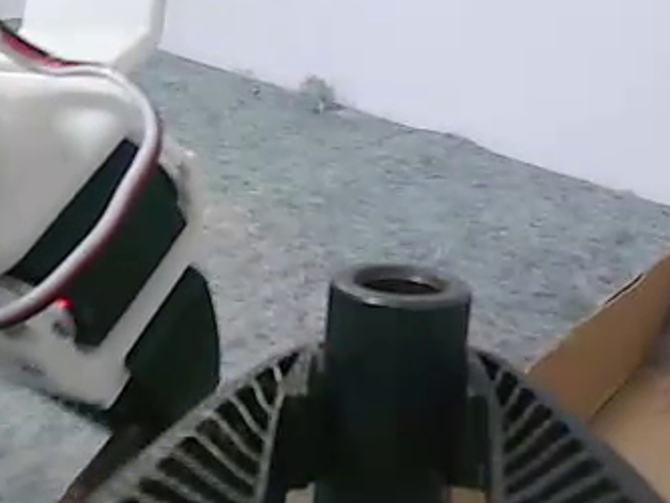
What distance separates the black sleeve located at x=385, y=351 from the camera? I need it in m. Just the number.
0.112
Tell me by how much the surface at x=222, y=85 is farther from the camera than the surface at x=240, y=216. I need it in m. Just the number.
0.179
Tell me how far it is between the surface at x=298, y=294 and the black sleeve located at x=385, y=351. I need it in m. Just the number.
0.229
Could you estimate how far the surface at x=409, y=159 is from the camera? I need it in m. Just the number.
0.482
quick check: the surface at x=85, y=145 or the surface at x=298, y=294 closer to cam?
surface at x=85, y=145
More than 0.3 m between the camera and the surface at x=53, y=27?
No.
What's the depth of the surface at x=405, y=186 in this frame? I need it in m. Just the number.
0.448
